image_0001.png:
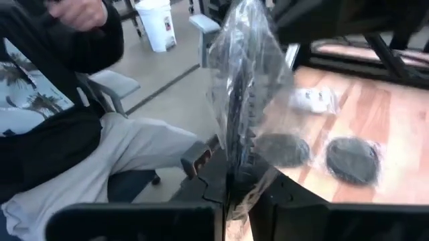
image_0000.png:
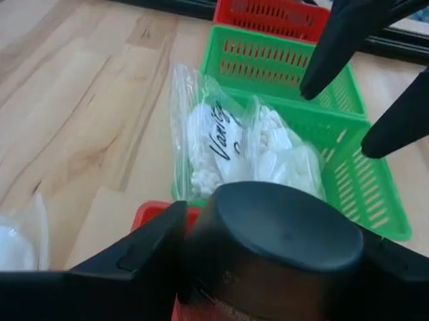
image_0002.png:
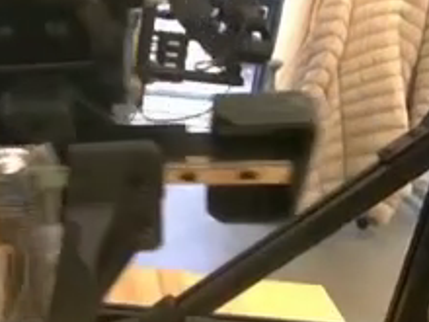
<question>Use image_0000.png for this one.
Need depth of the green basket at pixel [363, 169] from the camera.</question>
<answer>23.1 cm</answer>
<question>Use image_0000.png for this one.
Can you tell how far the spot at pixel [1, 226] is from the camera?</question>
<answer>17.2 cm</answer>
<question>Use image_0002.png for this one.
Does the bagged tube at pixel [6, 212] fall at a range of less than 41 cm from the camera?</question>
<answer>yes</answer>
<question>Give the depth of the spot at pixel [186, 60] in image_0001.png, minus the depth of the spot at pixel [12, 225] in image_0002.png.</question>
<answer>259.3 cm</answer>
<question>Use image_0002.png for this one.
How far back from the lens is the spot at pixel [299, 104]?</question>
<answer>21.6 cm</answer>
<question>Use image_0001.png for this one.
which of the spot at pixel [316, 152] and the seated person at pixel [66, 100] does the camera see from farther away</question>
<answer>the seated person at pixel [66, 100]</answer>
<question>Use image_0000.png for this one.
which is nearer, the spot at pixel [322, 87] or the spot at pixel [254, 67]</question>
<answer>the spot at pixel [322, 87]</answer>
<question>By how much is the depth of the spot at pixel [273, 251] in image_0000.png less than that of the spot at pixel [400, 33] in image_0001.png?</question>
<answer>5.8 cm</answer>
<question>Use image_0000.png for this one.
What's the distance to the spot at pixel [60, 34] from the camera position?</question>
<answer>35.9 cm</answer>
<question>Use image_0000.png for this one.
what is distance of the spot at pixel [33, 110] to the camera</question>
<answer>27.2 cm</answer>
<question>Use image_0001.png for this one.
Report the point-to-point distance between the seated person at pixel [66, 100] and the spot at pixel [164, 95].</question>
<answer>154.6 cm</answer>
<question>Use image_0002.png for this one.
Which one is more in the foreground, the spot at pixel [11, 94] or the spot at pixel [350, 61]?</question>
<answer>the spot at pixel [11, 94]</answer>
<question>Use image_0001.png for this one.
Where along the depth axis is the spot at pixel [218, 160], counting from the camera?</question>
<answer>9.1 cm</answer>
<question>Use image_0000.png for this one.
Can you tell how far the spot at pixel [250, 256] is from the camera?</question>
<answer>6.2 cm</answer>
